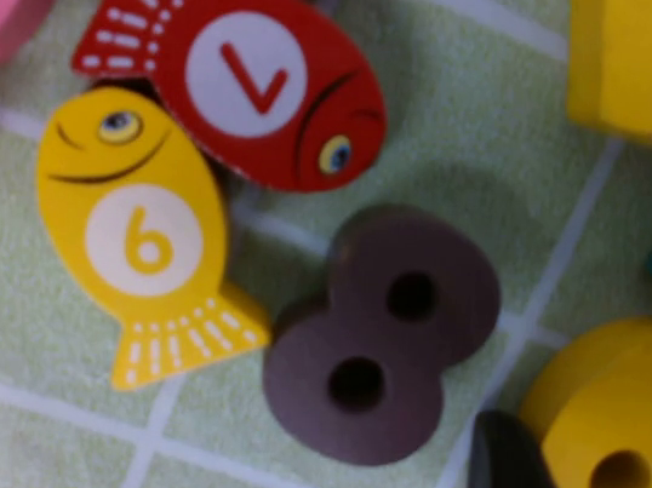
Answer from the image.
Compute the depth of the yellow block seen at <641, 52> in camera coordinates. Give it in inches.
About 3.9 inches
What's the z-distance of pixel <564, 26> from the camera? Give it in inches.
About 4.3 inches
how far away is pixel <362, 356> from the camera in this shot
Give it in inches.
About 4.5 inches
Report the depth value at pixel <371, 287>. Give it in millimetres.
About 102 millimetres
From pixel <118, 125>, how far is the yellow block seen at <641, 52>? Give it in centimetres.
About 7.0 centimetres
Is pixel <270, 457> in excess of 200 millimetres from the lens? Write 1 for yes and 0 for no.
0
